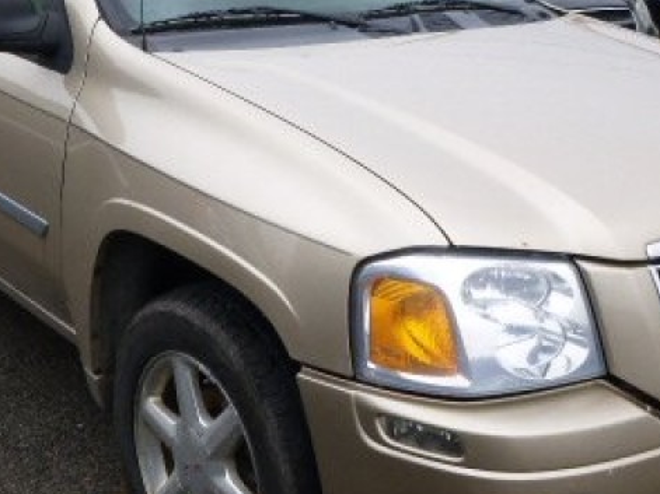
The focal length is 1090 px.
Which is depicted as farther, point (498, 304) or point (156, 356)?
point (156, 356)

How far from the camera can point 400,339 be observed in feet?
6.44

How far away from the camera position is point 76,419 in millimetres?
3433

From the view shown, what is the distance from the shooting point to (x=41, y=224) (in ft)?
9.38

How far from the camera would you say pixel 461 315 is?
194 centimetres

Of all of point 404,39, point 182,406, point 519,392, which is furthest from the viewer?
point 404,39

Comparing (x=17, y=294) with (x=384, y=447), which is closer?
(x=384, y=447)

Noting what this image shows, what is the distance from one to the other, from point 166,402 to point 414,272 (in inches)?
35.5

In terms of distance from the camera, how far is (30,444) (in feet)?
10.8

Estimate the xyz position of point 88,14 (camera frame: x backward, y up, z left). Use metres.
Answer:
(-2.71, 0.59, 0.61)

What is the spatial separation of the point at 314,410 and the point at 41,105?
123 centimetres

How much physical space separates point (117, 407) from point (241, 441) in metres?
0.45

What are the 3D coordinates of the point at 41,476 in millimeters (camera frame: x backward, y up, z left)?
(-3116, -642, 811)

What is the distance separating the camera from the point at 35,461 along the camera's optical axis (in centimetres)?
320

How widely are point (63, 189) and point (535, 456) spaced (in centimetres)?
139

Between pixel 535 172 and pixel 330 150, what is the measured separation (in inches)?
15.8

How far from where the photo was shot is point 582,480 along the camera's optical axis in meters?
1.95

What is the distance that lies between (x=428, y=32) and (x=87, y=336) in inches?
48.3

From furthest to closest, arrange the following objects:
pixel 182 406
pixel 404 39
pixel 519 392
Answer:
pixel 404 39, pixel 182 406, pixel 519 392

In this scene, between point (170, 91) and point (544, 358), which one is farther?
point (170, 91)

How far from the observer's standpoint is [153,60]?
8.35 feet

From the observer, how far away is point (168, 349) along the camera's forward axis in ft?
7.83

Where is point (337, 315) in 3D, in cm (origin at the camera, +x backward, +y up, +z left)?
(-199, -12, -1)
